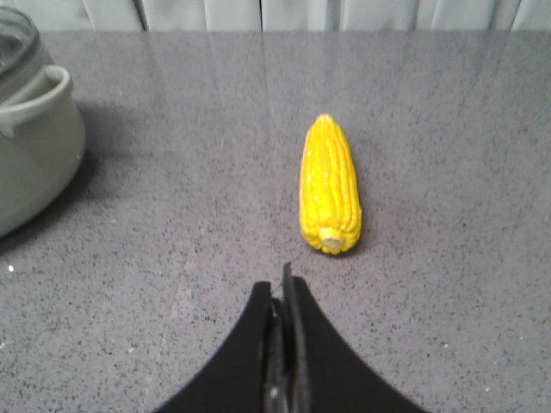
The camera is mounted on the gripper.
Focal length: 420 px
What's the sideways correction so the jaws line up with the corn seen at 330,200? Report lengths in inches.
Right 1.6 inches.
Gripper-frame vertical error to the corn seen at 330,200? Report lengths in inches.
Down 2.0 inches.
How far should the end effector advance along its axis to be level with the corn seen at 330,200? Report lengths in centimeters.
Approx. 22.0 centimeters.
